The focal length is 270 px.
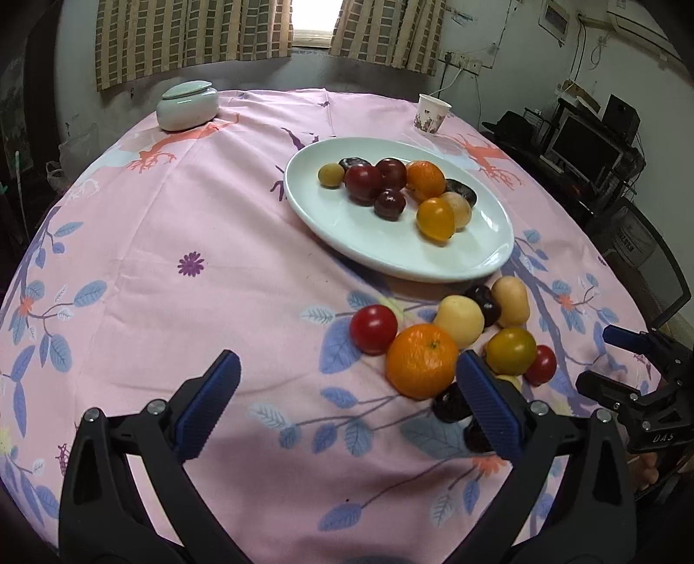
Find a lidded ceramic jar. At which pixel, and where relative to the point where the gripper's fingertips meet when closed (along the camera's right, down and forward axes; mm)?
(188, 105), offset (-300, -355, 230)

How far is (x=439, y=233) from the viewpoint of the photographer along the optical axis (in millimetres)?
229

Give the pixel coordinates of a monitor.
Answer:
(586, 143)

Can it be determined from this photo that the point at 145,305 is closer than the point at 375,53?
Yes

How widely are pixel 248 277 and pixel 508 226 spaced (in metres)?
0.27

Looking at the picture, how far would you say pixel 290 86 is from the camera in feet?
3.07

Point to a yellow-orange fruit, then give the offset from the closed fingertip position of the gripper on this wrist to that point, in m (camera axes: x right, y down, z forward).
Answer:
[436, 219], offset (0.080, -0.085, 0.096)

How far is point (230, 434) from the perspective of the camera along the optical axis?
125mm

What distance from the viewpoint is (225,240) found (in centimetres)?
22.2

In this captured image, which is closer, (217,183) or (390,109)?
(217,183)

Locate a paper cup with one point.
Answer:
(432, 114)

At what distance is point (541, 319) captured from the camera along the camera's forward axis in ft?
0.71

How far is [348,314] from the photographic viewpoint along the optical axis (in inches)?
7.55

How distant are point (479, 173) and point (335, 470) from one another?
1.529ft

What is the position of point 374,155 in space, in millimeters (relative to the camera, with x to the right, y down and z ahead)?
(37, -164, 340)

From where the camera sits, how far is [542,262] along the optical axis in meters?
0.28

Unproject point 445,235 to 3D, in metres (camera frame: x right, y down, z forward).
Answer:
(0.090, -0.036, 0.231)

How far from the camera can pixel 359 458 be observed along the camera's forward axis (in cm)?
12.7

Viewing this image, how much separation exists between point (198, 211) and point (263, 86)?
1.03 meters

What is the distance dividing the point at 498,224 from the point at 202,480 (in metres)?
0.35

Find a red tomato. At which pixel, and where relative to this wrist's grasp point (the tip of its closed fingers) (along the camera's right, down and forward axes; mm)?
(374, 329), offset (17, -2, 32)

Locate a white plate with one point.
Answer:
(347,243)

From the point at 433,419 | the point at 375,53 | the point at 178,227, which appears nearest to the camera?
the point at 433,419
